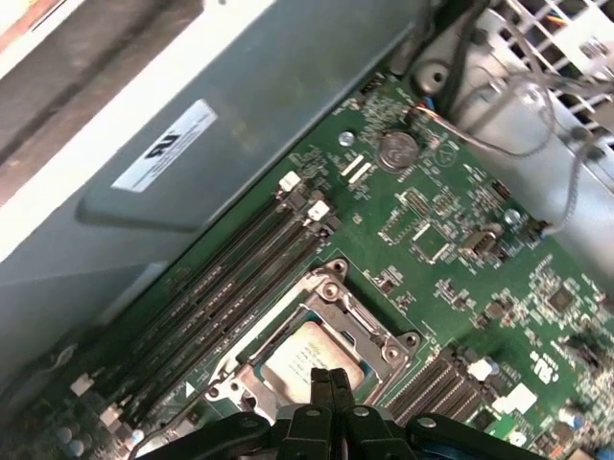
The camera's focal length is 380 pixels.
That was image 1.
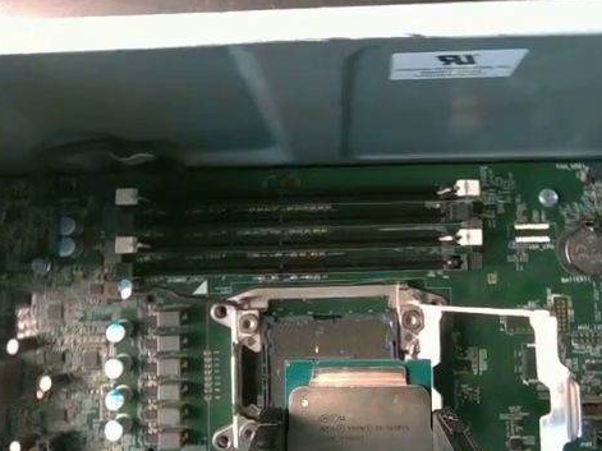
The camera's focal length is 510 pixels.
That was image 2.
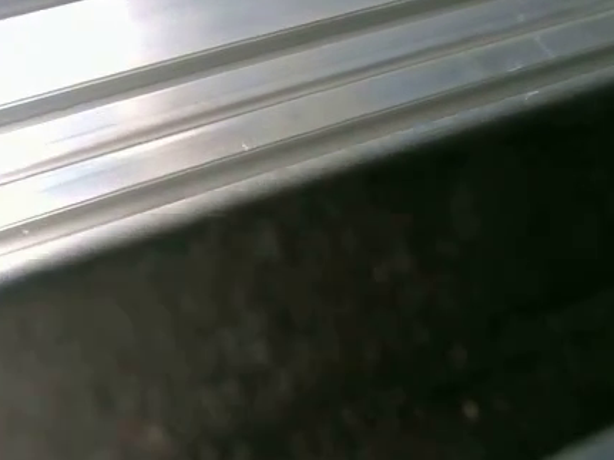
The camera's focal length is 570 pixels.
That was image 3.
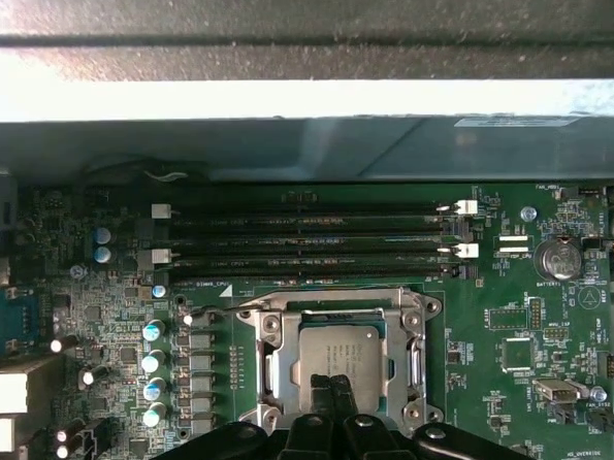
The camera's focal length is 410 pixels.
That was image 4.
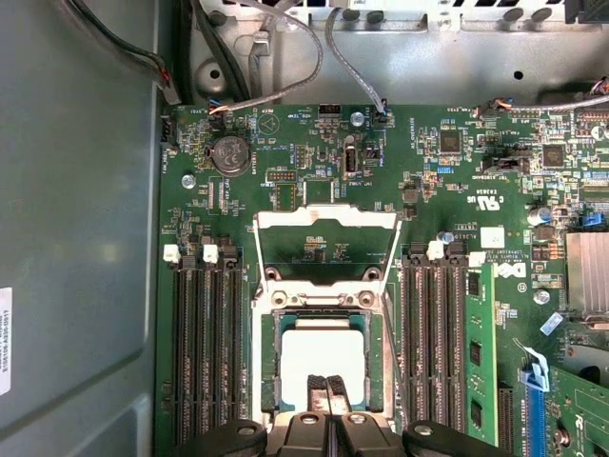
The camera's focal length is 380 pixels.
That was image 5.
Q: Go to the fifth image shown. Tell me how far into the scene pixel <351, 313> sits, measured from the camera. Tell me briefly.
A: Around 20.0 cm.
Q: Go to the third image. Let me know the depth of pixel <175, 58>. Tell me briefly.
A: Around 19.8 cm.
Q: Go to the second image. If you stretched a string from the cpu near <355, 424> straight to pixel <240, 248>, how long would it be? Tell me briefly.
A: About 10.4 cm.
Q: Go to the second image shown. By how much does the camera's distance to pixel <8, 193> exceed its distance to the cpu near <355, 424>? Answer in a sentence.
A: Pixel <8, 193> is farther by 9.4 cm.
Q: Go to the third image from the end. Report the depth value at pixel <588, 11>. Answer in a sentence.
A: That's 22.5 cm.
